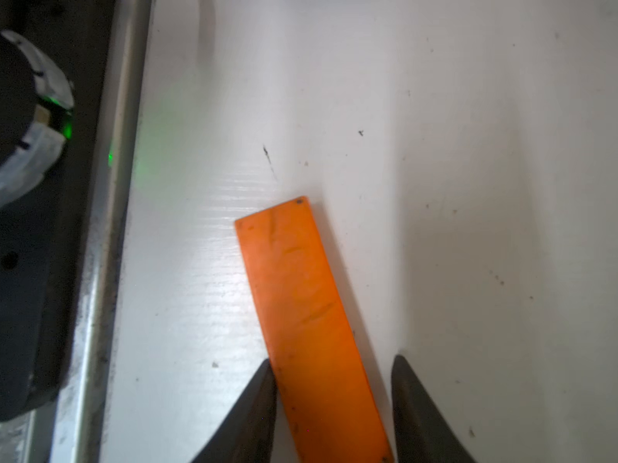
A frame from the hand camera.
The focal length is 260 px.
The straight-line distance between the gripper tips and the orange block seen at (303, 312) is 2.8 cm.
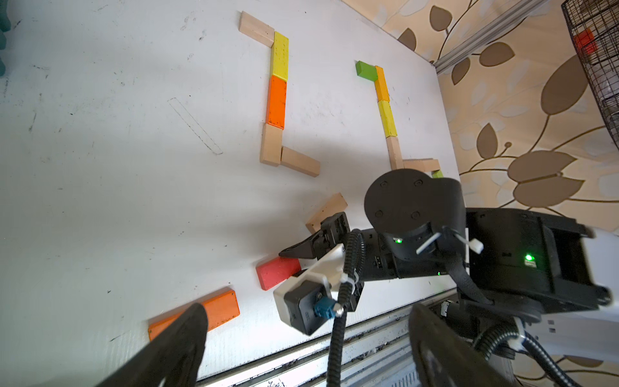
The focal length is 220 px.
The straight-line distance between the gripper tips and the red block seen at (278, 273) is 21.6 cm.
